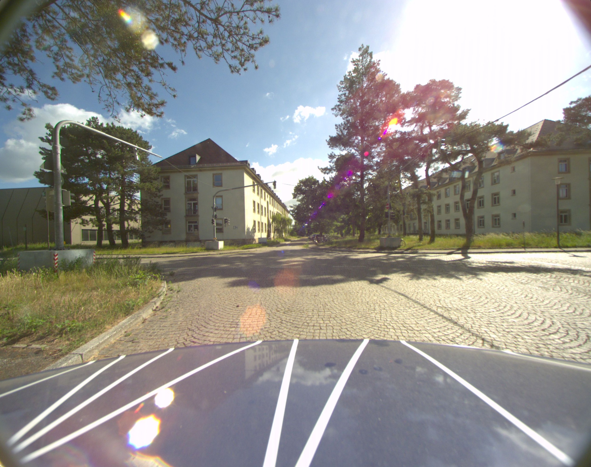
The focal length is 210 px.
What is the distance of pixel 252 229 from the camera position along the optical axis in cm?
3432

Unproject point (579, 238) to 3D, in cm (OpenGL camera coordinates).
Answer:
(2441, -24, -1792)

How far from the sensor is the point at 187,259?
15.6 meters

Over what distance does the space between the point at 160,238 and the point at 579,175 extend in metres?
60.3

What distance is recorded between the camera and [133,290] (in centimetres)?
558

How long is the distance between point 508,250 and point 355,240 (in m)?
15.1

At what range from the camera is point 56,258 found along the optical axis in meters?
7.51

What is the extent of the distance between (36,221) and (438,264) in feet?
181

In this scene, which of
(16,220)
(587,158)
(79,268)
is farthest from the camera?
(16,220)

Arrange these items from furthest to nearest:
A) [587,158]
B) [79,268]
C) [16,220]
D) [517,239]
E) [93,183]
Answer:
1. [16,220]
2. [587,158]
3. [93,183]
4. [517,239]
5. [79,268]

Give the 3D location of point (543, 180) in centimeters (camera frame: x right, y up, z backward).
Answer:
(3370, 749, -2838)

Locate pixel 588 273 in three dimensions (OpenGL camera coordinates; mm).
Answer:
(11353, -1463, -8062)

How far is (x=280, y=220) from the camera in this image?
49990 mm

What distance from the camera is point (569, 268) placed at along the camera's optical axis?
9.07m

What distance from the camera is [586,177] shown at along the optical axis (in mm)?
27992

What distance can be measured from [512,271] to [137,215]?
34.4 m

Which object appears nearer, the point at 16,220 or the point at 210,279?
the point at 210,279

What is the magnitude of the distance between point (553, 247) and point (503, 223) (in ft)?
68.4

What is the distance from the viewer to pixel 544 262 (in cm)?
1067

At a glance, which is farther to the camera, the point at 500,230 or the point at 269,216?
the point at 269,216

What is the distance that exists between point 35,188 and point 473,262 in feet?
188

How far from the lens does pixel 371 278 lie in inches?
309

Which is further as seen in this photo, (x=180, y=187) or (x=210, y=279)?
(x=180, y=187)
